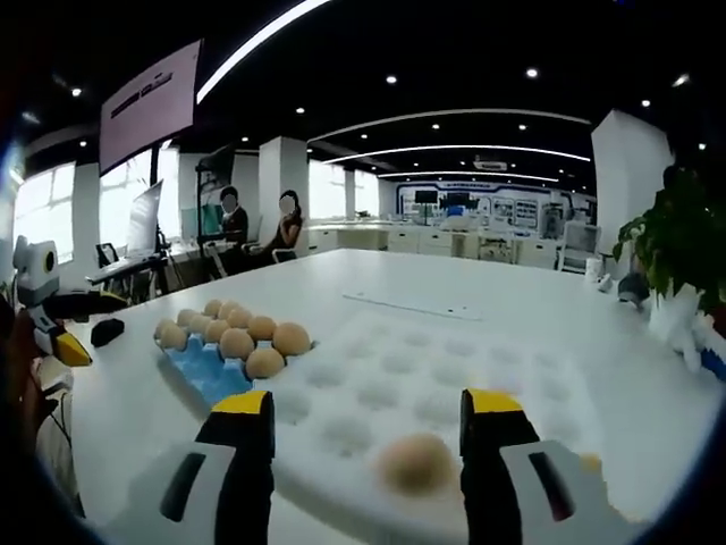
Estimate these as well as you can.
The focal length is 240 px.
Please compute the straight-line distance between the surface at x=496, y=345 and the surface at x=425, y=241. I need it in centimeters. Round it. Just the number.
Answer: 258
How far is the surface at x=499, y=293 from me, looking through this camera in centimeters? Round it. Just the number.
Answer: 52
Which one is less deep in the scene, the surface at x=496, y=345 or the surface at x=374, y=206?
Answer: surface at x=496, y=345
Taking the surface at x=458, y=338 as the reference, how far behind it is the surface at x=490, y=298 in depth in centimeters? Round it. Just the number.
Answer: 23
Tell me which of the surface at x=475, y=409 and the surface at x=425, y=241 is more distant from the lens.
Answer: surface at x=425, y=241
